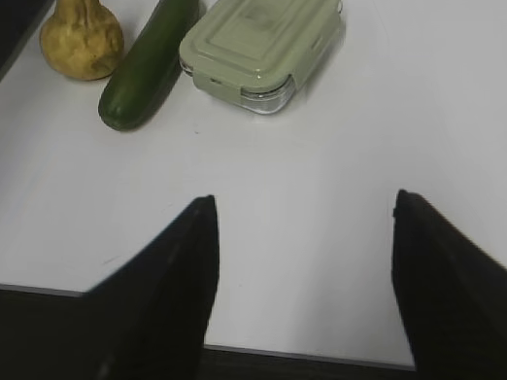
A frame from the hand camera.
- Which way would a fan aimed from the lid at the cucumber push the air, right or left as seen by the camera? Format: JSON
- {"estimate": "left"}
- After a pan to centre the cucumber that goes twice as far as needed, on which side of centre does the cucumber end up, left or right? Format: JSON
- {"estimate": "right"}
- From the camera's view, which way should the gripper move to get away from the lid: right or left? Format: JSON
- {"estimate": "right"}
